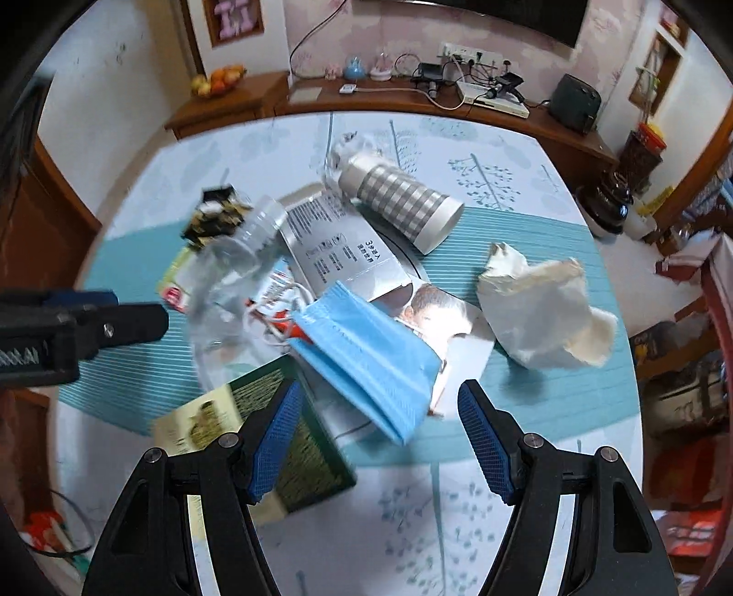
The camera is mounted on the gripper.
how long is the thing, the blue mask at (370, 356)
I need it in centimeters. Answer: I'd say 8.7 centimeters.
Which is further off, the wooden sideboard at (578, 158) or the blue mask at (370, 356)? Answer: The wooden sideboard, by depth.
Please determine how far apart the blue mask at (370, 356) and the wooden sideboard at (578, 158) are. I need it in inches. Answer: The distance is about 64.8 inches.
